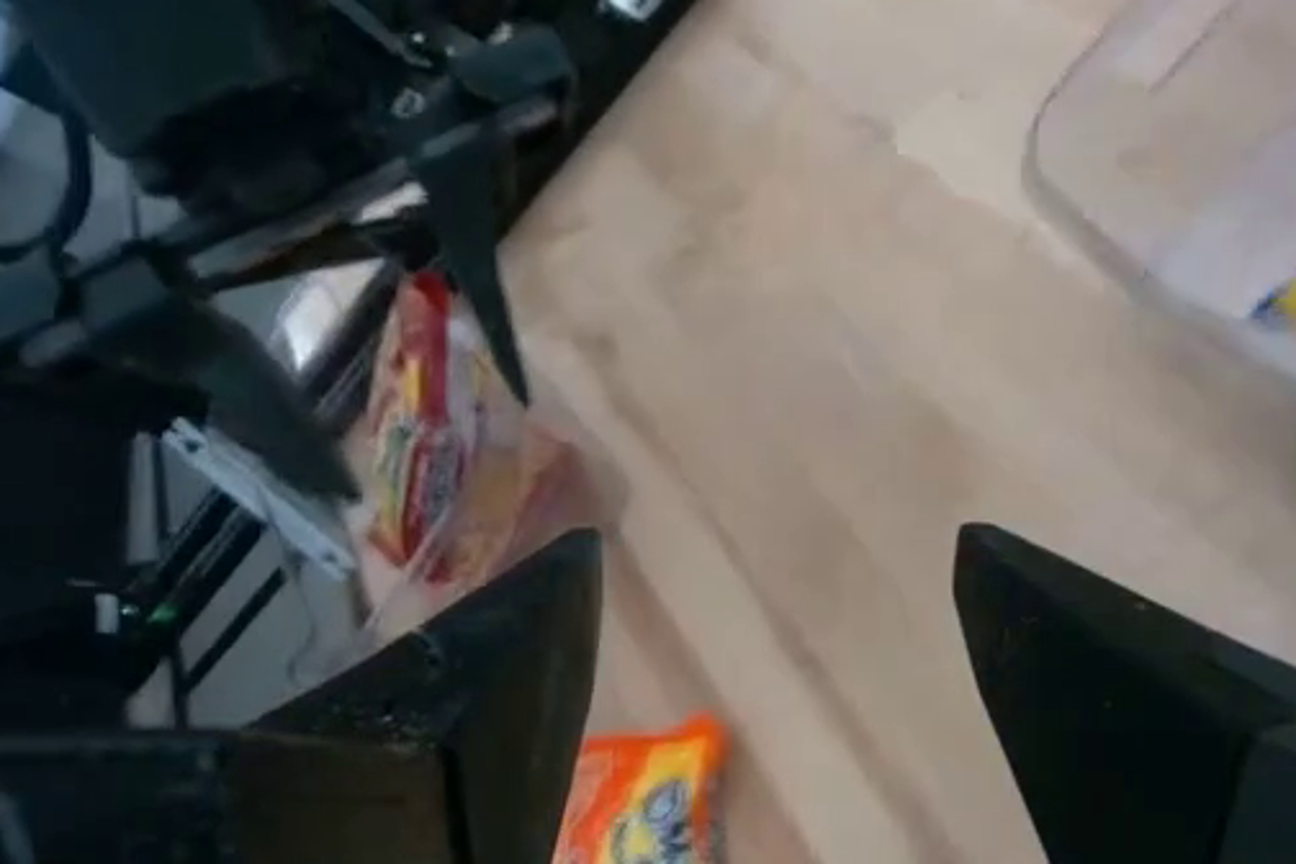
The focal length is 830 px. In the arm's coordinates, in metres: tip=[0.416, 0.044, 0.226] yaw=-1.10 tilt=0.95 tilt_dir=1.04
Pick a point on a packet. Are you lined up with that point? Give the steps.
Packet: at (636, 826)
Going straight down, the gripper lands at: (1138, 677)
Error right in the picture: about -0.189 m
Error up in the picture: about -0.050 m
Picture right, in the arm's axes = (cos(yaw), sin(yaw)) = (cos(-1.10), sin(-1.10)) = (0.454, -0.891)
Picture up, in the arm's axes = (-sin(yaw), cos(yaw)) = (0.891, 0.454)
Move = error right * picture right + error up * picture up = -0.189 * (0.454, -0.891) + (-0.050) * (0.891, 0.454) = (-0.130, 0.146) m
New position = tip + move = (0.416, 0.044) + (-0.130, 0.146) = (0.286, 0.190) m
Distance to move = sqrt((-0.130)^2 + 0.146^2) = 0.195 m
Lined up (within 0.02 m)? 0.195 >= 0.02, so no
